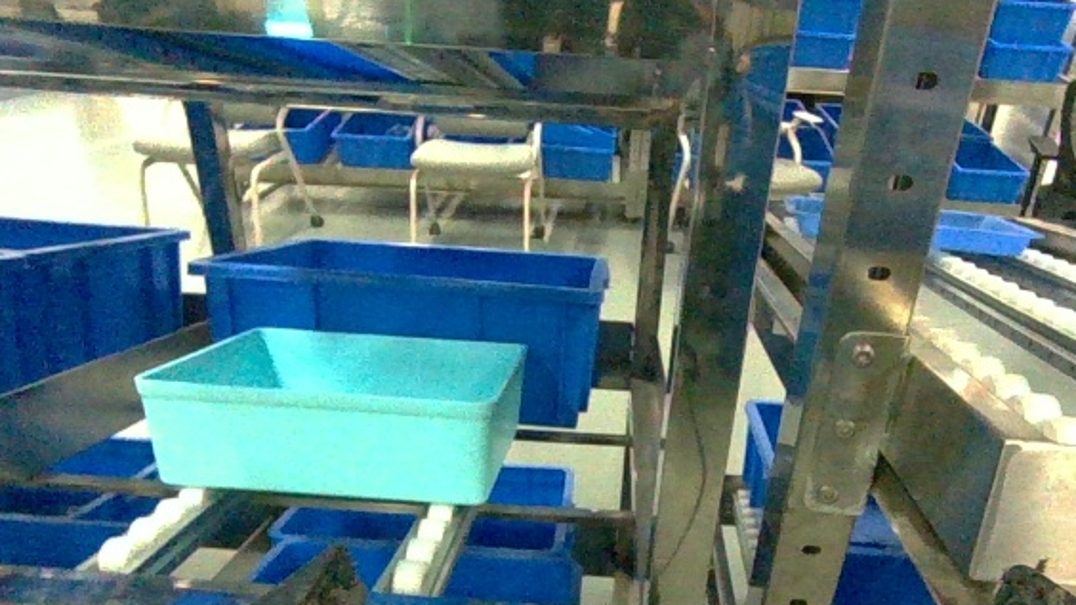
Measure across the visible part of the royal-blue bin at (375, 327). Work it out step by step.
Real span ~ 45.0 cm
Edges: (211, 317), (595, 342)
Span in pixels = sqrt((595 - 211)**2 + (342 - 317)**2) = 385 px
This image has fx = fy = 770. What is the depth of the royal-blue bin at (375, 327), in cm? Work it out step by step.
Distance from the camera = focal length * real span / span in pixels = 770 * 45.0 / 385 = 90.0 cm
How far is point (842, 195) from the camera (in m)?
0.400
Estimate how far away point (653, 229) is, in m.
1.103
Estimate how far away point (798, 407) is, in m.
0.460
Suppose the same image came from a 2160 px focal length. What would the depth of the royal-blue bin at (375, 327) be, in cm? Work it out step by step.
Distance from the camera = focal length * real span / span in pixels = 2160 * 45.0 / 385 = 252.5 cm
